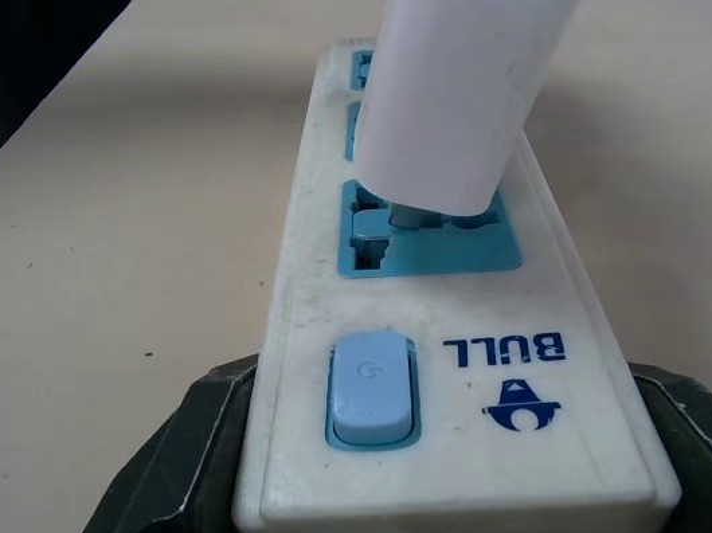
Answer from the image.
What's the minimum gripper opening that fits around the blue switch?

0.5 inches.

The blue socket and the blue switch: which is further from the camera?
a: the blue socket b: the blue switch

a

